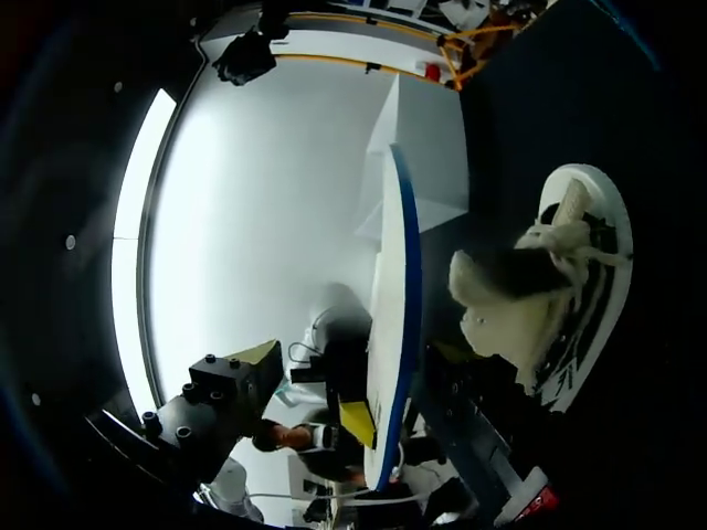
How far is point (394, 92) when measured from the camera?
40.0 cm

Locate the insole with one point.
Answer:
[400, 287]

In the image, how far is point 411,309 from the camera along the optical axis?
7.7 cm

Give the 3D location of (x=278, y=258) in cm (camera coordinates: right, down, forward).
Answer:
(-50.3, -2.4, 148.8)

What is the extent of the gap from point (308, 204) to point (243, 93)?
126.5cm

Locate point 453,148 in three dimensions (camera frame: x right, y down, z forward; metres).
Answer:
(0.175, -0.203, 0.355)

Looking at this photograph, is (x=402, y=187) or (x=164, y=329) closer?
(x=402, y=187)

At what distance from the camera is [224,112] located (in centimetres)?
143.9

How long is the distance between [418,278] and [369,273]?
148.8 cm

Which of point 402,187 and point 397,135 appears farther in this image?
point 397,135

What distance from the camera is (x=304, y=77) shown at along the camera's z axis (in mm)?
1506

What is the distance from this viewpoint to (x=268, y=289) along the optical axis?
1.480 metres

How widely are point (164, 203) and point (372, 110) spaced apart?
185.1cm

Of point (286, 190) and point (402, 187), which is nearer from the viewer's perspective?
point (402, 187)

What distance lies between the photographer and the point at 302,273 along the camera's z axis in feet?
4.936

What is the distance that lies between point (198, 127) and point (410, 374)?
2.258 meters

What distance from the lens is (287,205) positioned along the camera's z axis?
1.493 metres

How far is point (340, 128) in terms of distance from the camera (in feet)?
5.027
